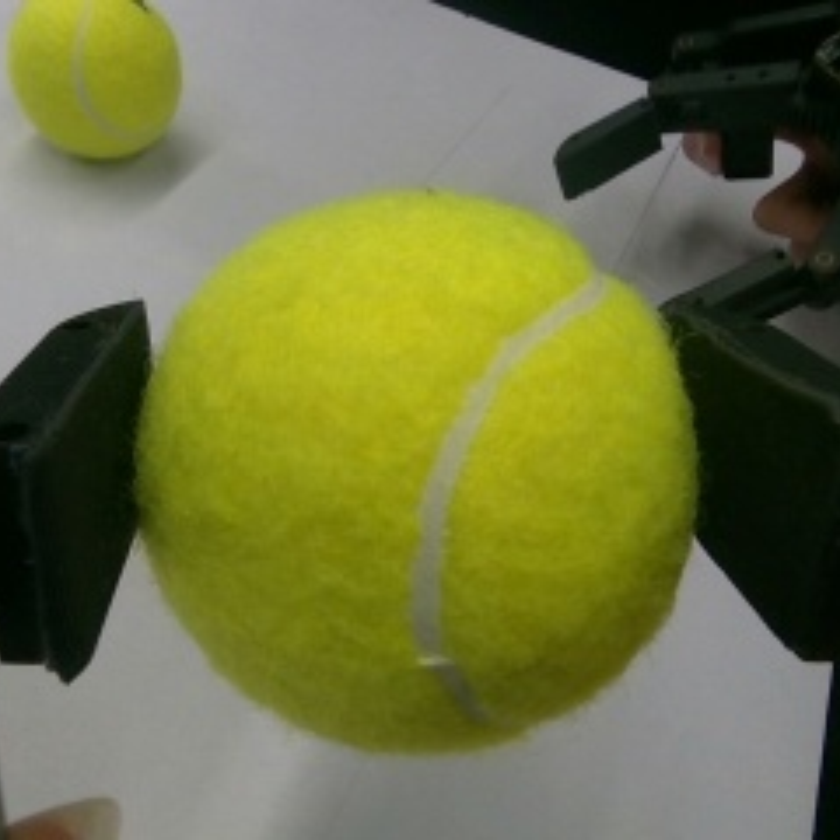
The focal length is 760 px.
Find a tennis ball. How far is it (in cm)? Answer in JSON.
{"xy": [414, 453], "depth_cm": 6.0}
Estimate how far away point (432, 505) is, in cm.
6.0
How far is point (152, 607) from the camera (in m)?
0.207
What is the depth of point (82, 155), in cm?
32.0
